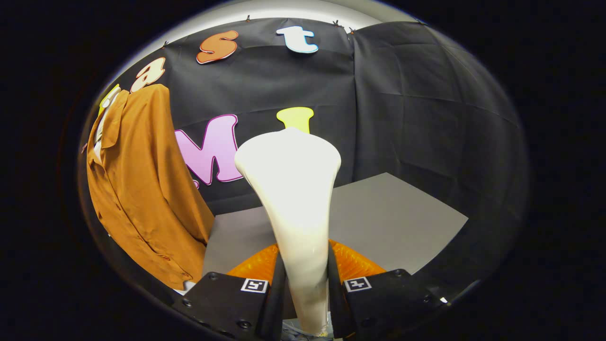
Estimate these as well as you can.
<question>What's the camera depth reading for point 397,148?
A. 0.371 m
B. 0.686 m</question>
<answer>B.</answer>
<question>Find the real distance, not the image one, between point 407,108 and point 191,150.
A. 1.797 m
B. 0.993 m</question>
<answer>B.</answer>
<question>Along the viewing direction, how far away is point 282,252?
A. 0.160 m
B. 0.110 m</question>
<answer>B.</answer>
